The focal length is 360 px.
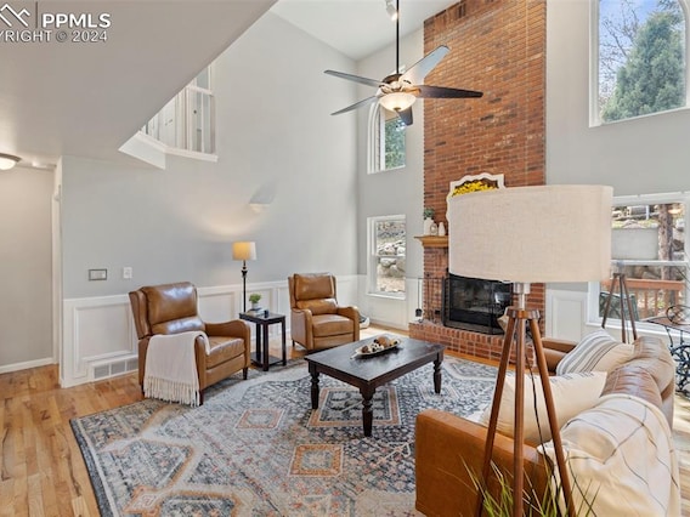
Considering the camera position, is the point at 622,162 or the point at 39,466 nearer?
the point at 39,466

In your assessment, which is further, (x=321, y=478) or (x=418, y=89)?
(x=418, y=89)

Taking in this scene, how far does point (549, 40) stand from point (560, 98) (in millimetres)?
733

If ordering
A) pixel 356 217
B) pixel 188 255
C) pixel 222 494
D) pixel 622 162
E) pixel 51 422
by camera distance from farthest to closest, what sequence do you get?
pixel 356 217
pixel 188 255
pixel 622 162
pixel 51 422
pixel 222 494

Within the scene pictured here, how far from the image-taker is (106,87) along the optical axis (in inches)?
81.8

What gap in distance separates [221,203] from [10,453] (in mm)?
3171

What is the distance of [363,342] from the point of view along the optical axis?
344 centimetres

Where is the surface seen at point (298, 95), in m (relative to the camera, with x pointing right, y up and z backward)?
(-0.73, 2.56, -5.65)

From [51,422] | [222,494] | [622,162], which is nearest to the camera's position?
[222,494]

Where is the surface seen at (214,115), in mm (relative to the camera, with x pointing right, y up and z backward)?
(-1706, 1865, -4718)

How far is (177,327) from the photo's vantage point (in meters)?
3.57

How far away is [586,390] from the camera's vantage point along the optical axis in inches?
60.7

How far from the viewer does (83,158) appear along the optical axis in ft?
12.0

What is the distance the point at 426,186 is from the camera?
214 inches

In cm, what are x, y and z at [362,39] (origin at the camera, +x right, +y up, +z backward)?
(29, 362, -595)

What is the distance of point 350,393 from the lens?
3258 millimetres

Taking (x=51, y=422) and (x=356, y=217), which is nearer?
(x=51, y=422)

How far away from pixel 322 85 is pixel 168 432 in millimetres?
5390

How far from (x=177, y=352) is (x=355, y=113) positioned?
5.11m

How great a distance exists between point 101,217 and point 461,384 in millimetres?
4061

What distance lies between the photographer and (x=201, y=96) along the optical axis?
4720mm

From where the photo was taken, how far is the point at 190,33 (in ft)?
5.19

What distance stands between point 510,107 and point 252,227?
374cm
